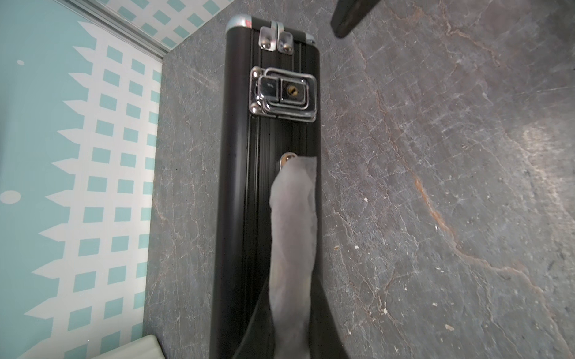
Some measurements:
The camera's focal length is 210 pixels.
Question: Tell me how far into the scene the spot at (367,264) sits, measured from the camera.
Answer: approx. 23.4 centimeters

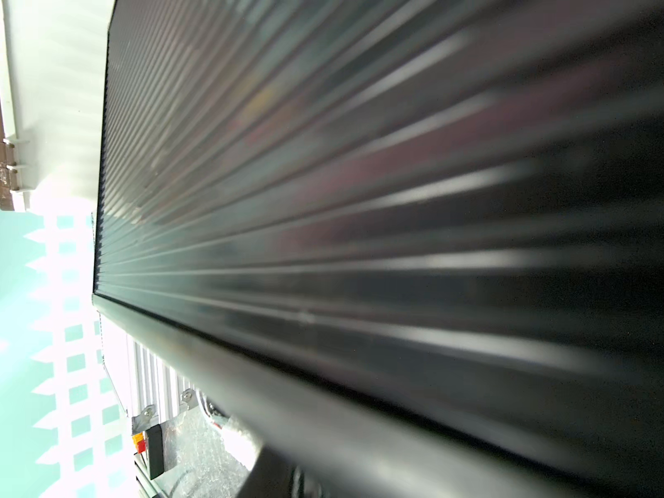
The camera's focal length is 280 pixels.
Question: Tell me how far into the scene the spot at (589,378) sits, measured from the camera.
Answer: approx. 3.6 centimeters

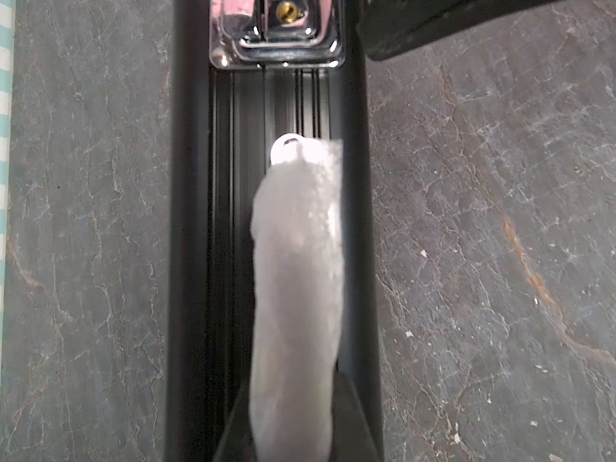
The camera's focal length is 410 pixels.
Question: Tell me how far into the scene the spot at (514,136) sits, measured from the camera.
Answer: approx. 27.4 centimeters

